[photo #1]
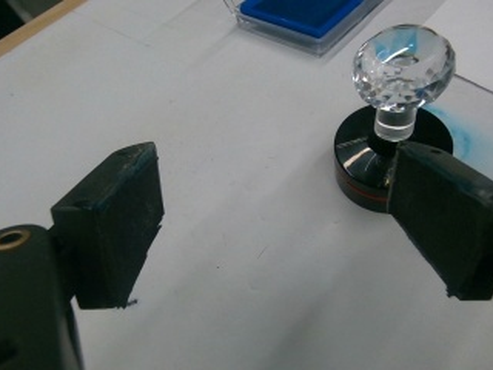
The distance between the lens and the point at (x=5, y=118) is 28.8 cm.
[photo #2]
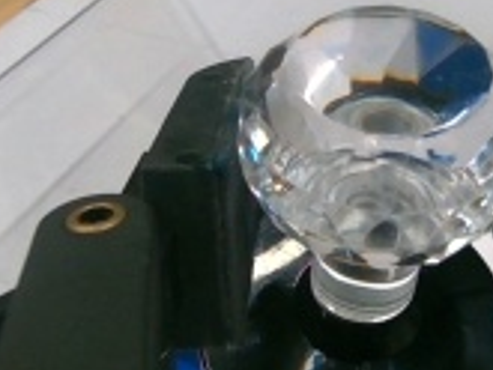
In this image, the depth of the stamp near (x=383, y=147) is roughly 7.7 cm.
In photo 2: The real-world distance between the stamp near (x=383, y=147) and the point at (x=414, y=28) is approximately 2.2 cm.
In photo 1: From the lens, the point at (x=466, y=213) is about 7.5 cm away.
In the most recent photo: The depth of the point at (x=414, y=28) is 8.8 cm.
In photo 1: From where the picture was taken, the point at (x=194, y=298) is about 15.6 cm away.
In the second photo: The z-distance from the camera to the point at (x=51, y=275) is 7.0 cm.
